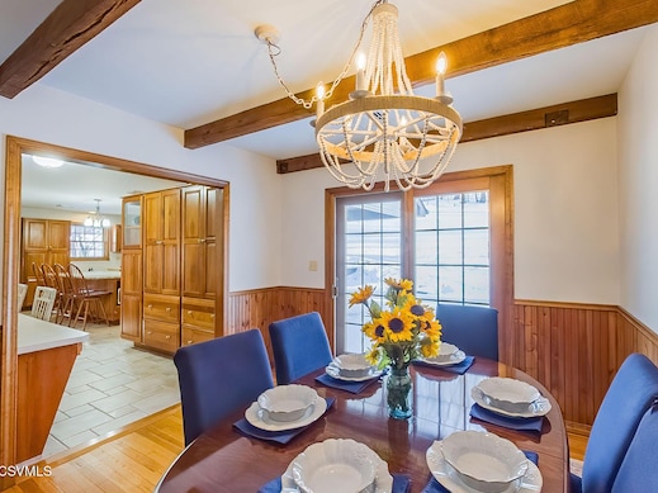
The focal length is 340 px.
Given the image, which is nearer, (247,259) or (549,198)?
(549,198)

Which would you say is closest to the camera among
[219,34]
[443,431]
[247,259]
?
[443,431]

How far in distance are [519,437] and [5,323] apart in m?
2.64

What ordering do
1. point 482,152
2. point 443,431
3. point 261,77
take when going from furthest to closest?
1. point 482,152
2. point 261,77
3. point 443,431

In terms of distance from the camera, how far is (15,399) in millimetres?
2117

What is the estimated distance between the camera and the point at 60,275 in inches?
249

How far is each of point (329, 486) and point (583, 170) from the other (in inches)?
99.3

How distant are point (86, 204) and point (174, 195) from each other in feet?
15.4

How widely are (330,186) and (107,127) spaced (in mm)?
1868

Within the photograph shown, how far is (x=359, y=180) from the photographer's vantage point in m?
1.64

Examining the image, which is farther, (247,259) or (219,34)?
(247,259)

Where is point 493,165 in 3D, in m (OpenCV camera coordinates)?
(1.31, -0.64, 2.55)

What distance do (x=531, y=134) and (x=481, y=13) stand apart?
131cm

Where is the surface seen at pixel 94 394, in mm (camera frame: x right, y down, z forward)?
(-2128, 1360, 3277)

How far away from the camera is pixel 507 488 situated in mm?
769

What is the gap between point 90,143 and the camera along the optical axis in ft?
8.00

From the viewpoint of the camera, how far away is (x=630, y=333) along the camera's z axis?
1.84m

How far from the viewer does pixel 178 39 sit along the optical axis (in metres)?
1.74

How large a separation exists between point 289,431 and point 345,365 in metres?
0.58

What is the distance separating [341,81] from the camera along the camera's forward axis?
1951mm

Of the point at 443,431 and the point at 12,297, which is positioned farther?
the point at 12,297

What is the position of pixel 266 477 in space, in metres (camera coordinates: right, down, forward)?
(-0.16, 0.60, 0.90)

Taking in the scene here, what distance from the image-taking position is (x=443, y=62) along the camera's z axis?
47.2 inches
